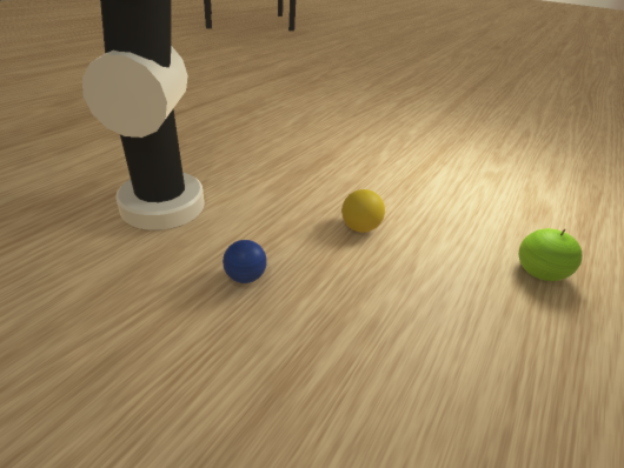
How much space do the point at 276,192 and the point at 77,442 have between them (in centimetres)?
46.1

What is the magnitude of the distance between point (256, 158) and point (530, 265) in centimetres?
51.8

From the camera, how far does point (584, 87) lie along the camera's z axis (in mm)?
1374

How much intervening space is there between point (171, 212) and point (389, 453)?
1.369 feet

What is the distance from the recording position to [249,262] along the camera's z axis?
0.47m

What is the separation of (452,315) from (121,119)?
483 mm

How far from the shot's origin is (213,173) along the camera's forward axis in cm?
71.9

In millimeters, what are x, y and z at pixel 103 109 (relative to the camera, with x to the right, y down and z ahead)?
(-259, -154, 465)

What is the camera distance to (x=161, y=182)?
0.55 m

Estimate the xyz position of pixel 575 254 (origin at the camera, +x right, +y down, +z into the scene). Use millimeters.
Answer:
(341, 27, 515)

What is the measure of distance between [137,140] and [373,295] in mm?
377

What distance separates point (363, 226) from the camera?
1.895 ft

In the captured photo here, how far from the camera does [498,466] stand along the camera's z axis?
35.2 centimetres

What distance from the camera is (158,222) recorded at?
0.56 m

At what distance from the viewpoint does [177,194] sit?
22.94 inches

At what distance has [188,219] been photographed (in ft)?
1.93

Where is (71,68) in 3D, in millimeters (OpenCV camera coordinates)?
(-736, -505, 1143)
